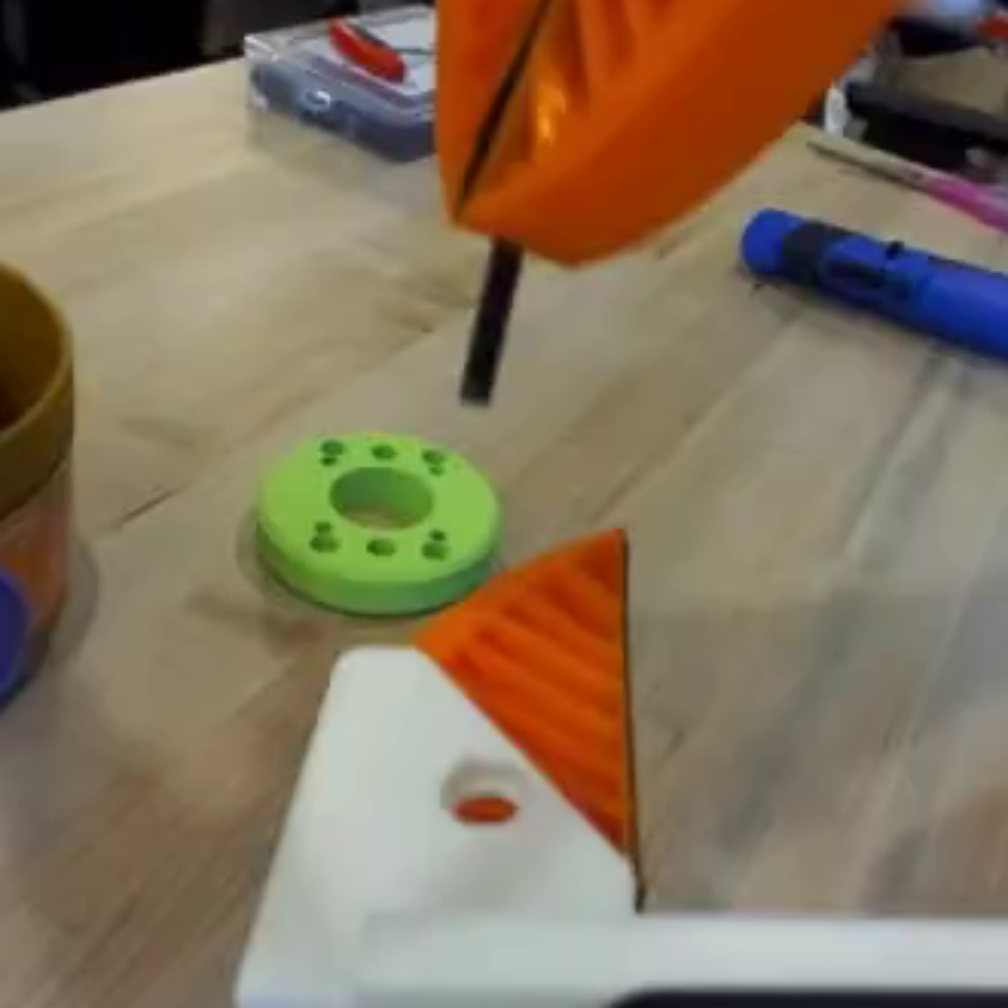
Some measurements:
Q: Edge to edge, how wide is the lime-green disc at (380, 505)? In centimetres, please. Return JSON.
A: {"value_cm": 8.3}
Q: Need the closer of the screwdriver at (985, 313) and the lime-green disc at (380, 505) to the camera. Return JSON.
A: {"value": "lime-green disc"}
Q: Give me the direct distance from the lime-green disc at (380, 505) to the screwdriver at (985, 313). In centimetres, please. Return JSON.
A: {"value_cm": 38.9}
